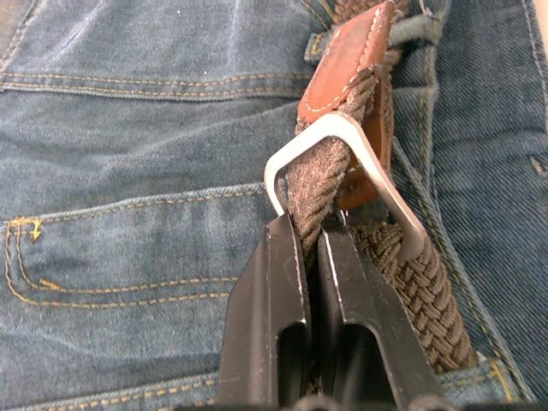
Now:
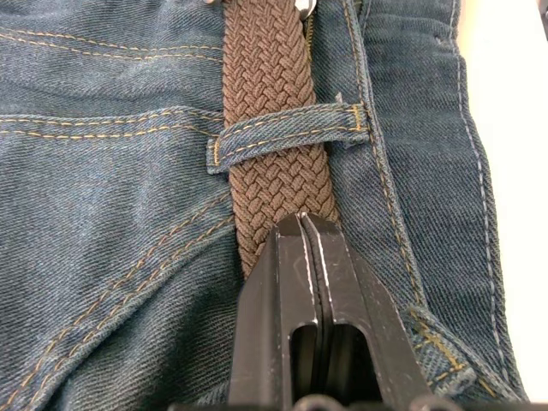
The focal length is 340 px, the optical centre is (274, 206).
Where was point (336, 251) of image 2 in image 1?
on the gripper
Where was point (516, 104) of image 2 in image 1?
out of view
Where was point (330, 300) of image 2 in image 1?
on the gripper
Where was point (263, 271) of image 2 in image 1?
on the gripper
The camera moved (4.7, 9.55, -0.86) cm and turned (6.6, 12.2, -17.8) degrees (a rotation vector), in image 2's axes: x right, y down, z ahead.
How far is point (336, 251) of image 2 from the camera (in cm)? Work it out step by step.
Same point in image 1: it moves with the camera, so can't triangulate
Estimated depth ≈ 7.0 cm
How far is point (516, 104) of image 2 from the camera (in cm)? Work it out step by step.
Same point in image 1: out of view, so can't triangulate
Estimated depth ≈ 12.1 cm
